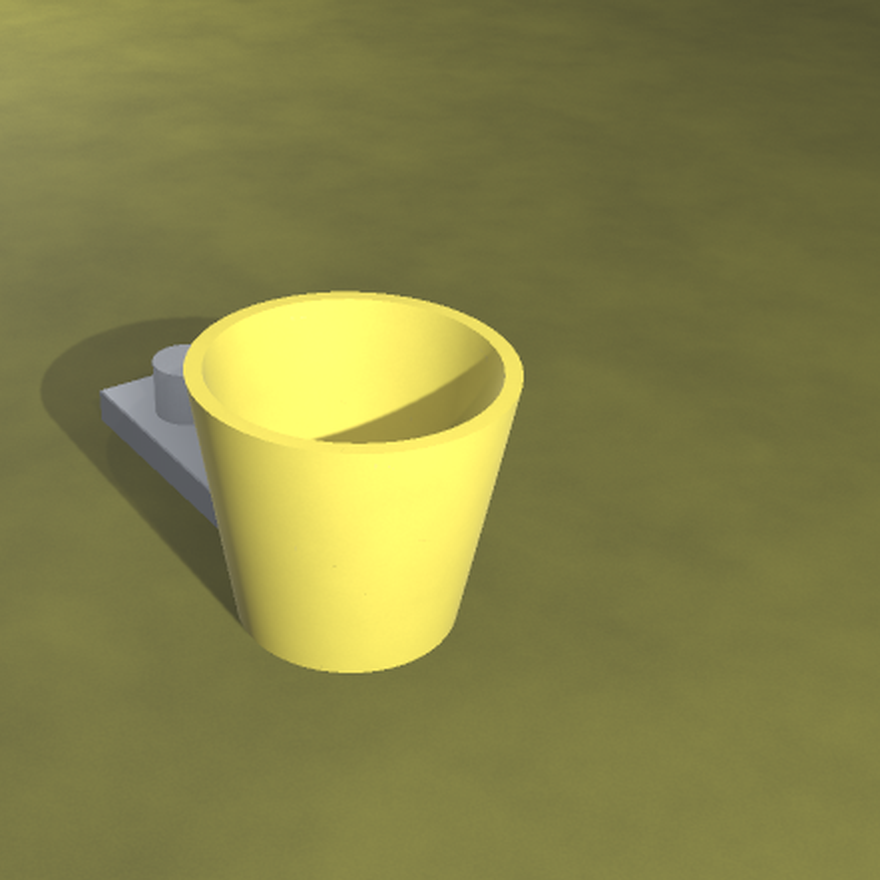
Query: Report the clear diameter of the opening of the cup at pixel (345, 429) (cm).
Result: 7 centimetres
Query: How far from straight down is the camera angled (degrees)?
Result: 59 degrees
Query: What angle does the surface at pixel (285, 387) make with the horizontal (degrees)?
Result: 81 degrees
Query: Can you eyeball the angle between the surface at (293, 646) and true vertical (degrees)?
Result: 9 degrees
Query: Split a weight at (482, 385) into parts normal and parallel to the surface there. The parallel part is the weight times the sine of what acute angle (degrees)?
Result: 81 degrees
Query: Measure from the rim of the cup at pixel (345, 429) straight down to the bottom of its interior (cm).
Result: 7 centimetres
